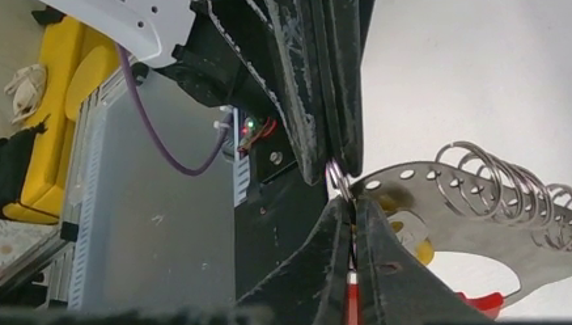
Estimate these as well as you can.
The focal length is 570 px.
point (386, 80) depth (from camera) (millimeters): 521
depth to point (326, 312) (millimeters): 77
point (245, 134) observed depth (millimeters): 659
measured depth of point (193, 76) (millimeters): 562
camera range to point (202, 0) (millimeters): 549
